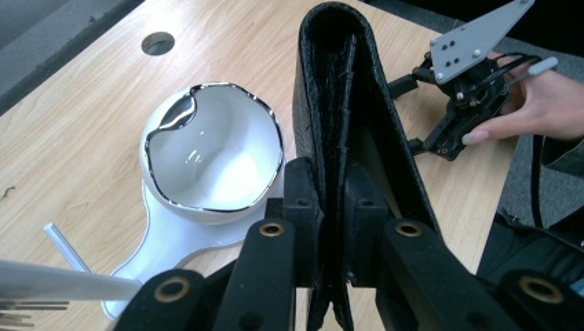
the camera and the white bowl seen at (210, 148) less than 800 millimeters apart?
Yes

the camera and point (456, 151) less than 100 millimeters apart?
No

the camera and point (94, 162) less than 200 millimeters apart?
No

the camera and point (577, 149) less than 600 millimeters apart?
Yes

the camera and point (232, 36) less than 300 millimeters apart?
No

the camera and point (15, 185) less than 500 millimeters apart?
Yes

